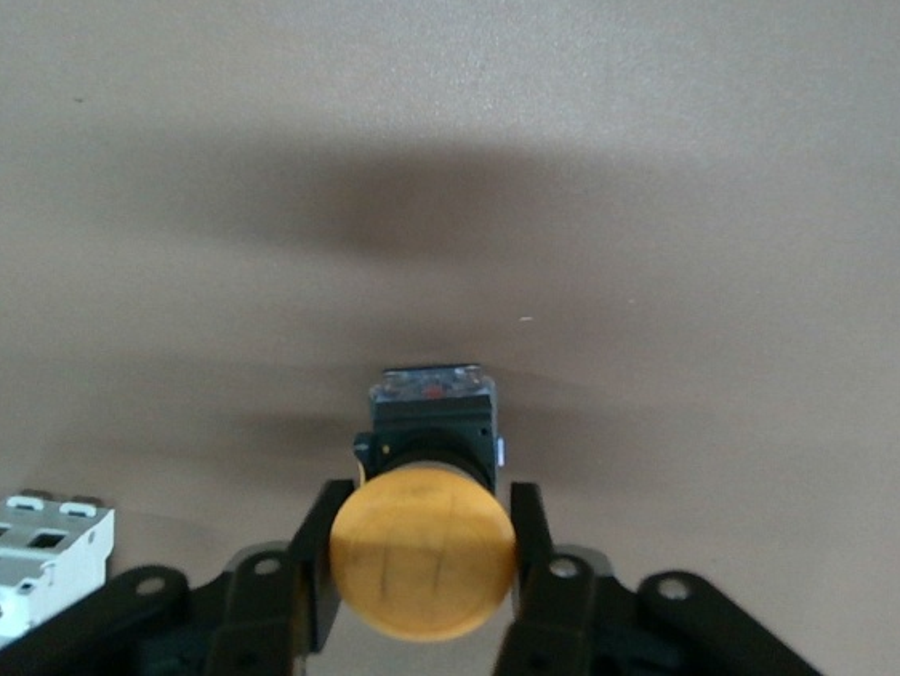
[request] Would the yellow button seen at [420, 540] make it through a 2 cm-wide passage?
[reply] no
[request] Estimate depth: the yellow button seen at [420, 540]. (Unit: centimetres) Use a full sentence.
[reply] From where the picture was taken, the yellow button seen at [420, 540] is about 12.2 cm away.
